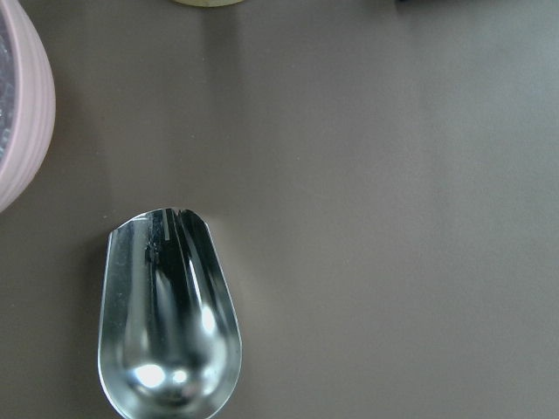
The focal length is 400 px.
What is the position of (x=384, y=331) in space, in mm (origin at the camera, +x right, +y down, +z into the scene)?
(79, 93, 306)

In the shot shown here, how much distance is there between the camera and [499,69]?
0.956 feet

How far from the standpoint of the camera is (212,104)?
0.295m

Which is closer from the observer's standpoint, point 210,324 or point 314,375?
point 210,324

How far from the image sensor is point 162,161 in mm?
298

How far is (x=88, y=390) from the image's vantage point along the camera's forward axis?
312mm

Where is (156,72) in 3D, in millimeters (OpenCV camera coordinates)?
(-90, -99, 293)

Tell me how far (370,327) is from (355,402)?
0.060 metres

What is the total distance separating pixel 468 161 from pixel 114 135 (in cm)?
26.0

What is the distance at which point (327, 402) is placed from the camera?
12.24 inches

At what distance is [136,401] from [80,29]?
0.871 feet

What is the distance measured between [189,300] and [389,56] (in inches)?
8.93

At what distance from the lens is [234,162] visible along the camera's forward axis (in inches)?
11.72

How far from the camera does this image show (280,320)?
30.6 centimetres

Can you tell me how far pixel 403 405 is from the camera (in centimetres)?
31.0
